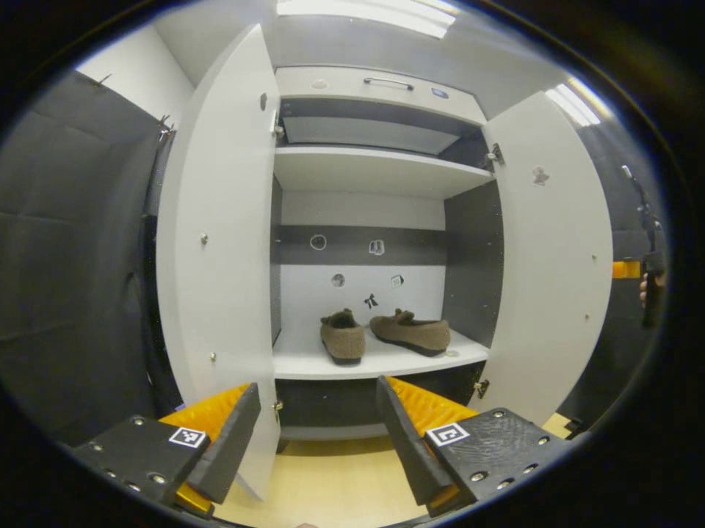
Which is at less depth: point (211, 350) or point (374, 309)?
point (211, 350)
i need the depth for point (440, 290)
Report lengths in inches.
28.5
How distant is point (211, 350) from point (397, 364)? Report lengths in inches.
15.8
Out of point (120, 243) and point (285, 175), which is closer in?
point (285, 175)
what depth is point (254, 215) at
Report lengths in inches.
10.8
Check whether the distance from the camera to point (397, 364) is below 8.7 inches. Answer yes or no.
No
